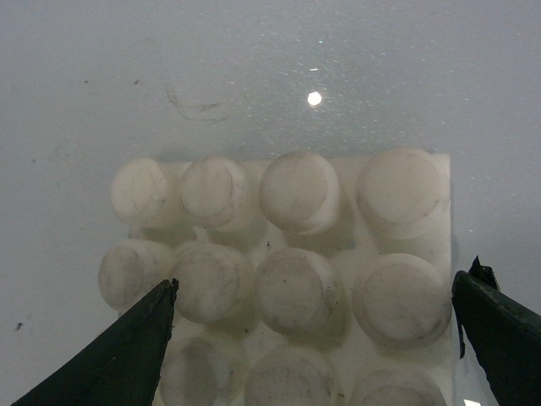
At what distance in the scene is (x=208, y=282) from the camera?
0.10m

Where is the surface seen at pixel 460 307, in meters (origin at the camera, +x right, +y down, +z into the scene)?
(0.055, 0.029, 0.096)

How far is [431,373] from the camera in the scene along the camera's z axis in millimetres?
97

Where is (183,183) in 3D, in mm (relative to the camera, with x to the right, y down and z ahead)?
(-29, -8, 114)

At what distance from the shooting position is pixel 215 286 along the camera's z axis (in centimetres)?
10.4

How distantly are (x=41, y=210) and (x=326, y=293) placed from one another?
168 mm

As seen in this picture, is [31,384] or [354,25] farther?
[31,384]

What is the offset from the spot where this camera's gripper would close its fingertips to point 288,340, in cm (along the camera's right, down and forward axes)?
(-0.2, 2.0, 0.7)

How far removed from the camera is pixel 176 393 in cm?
10.2

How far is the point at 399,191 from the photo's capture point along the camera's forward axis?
92 mm

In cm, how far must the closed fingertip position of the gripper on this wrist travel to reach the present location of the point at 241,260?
2.0

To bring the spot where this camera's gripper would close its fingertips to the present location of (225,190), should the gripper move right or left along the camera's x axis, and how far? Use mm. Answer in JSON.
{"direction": "left", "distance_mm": 22}

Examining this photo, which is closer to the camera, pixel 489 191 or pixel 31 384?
pixel 489 191

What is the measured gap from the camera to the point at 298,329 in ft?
0.31

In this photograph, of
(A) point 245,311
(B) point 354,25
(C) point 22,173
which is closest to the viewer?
(A) point 245,311

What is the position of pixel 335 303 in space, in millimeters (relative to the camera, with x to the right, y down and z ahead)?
(18, 27, 96)

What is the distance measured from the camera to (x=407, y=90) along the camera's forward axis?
0.13 meters

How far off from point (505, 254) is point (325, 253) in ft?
0.19

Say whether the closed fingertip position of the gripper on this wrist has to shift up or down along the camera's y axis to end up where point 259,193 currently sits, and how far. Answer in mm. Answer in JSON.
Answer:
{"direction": "up", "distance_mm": 27}

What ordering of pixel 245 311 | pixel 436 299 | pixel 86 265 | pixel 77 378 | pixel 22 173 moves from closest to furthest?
1. pixel 77 378
2. pixel 436 299
3. pixel 245 311
4. pixel 86 265
5. pixel 22 173

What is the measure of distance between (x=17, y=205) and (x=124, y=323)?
0.16 m

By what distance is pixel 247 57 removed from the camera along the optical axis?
0.15 metres

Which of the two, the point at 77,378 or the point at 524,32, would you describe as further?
the point at 524,32

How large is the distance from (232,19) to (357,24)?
2.34 inches

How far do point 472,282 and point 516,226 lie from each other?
34mm

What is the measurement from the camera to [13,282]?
0.18m

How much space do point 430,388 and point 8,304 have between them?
0.20m
